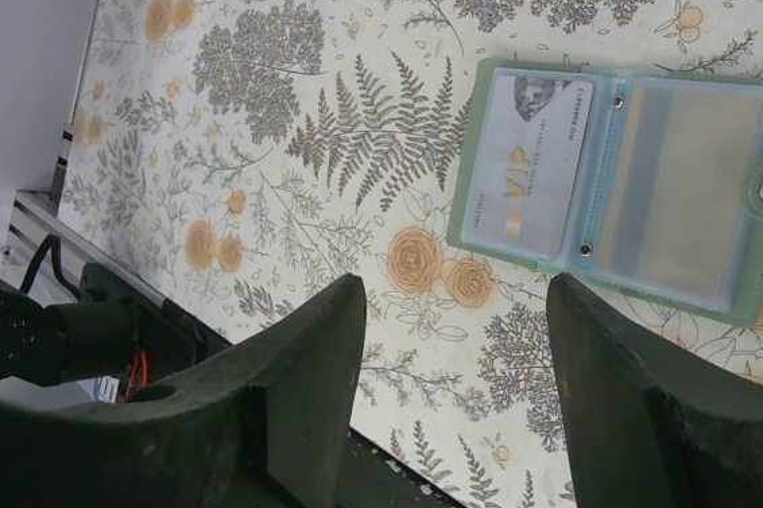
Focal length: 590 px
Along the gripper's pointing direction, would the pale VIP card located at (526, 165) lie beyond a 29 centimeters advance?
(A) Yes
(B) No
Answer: B
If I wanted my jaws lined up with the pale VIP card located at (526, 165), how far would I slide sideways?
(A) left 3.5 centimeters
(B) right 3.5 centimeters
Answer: B
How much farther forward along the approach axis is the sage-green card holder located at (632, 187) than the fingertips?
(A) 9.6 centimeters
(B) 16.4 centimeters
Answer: A
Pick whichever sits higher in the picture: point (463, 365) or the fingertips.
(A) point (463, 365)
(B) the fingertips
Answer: B
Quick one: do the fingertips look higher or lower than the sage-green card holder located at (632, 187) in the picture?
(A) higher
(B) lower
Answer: B
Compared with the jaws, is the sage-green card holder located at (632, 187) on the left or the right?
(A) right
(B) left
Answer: A
